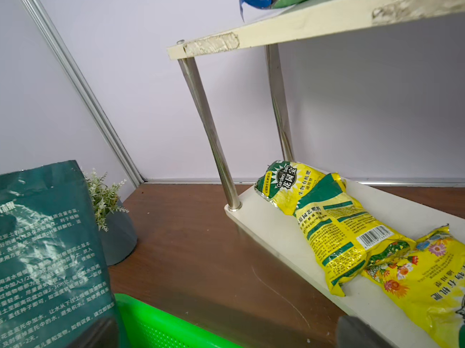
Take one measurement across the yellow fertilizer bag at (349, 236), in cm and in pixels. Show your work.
True size ≈ 12.8 cm
Edge pixels: (314, 186), (370, 265)
Apparent size = √((370 − 314)² + (265 − 186)²) = 97 px
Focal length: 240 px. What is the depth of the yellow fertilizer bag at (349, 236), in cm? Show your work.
Depth = focal length × true size ÷ apparent size = 240 × 12.8 ÷ 97 = 31.7 cm
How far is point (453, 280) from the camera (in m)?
0.24
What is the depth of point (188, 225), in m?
0.62
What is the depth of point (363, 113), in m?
0.43
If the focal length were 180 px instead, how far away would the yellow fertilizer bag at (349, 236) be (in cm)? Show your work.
Depth = focal length × true size ÷ apparent size = 180 × 12.8 ÷ 97 = 23.8 cm
